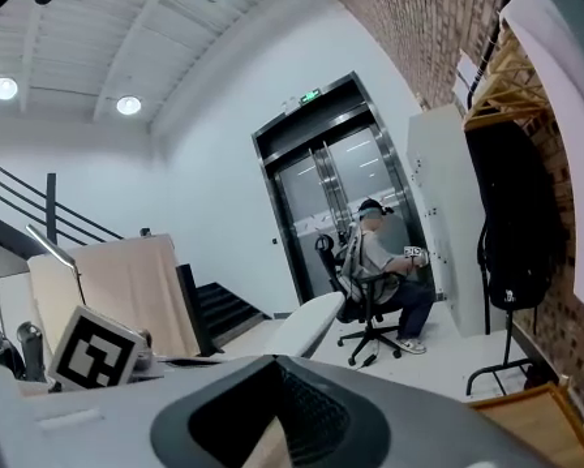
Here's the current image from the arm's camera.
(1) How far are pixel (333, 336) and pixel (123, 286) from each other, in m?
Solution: about 2.643 metres
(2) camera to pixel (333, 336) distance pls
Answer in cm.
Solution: about 211.1 centimetres
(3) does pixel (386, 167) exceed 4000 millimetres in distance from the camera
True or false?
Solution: false
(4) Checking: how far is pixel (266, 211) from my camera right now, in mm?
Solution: about 3259 millimetres
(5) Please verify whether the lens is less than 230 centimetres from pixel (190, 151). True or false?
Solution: false
